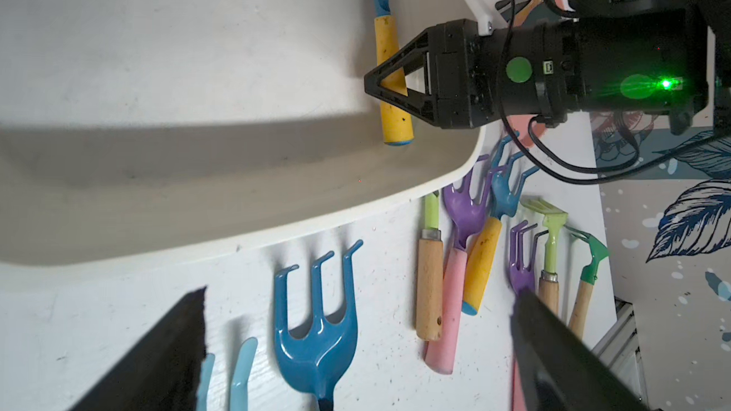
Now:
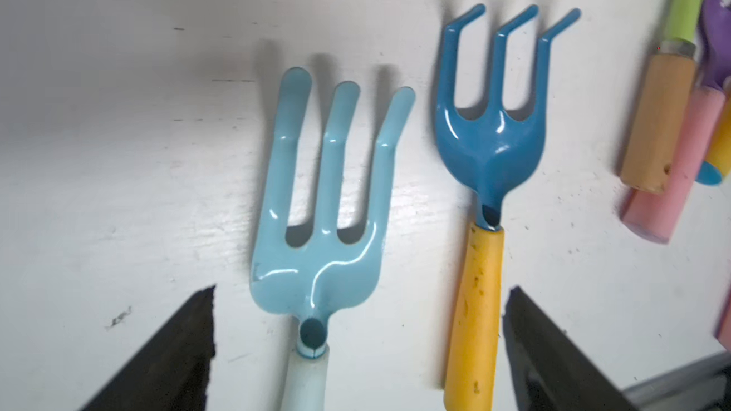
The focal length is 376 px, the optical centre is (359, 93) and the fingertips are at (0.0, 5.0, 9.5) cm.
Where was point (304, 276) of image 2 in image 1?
out of view
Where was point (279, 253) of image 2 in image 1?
out of view
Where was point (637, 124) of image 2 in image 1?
[418, 291]
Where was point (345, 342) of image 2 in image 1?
out of view
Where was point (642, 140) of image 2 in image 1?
[422, 302]
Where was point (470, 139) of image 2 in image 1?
[302, 353]
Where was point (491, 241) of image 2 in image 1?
out of view
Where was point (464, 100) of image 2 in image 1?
[295, 321]
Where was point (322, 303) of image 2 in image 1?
out of view
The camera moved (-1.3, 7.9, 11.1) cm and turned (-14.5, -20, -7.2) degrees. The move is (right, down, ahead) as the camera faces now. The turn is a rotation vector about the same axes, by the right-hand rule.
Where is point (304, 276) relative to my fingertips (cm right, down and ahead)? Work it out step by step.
Match in image 1: out of view, so can't triangulate
Depth by eye ≈ 17.3 cm
Right of the camera ≈ -2.5 cm
Down from the camera ≈ 7.9 cm
From the fingertips = (right, down, depth) − fingertips = (-2.5, 7.9, 17.3) − (0.0, 5.0, 9.5) = (-2.5, 2.9, 7.8) cm
Between the fingers? no
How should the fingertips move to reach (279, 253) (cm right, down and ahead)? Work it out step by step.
Match in image 1: out of view, so can't triangulate
Depth by eye ≈ 16.8 cm
Right of the camera ≈ -3.6 cm
Down from the camera ≈ 6.7 cm
From the fingertips = (right, down, depth) − fingertips = (-3.6, 6.7, 16.8) − (0.0, 5.0, 9.5) = (-3.6, 1.7, 7.3) cm
Between the fingers? no
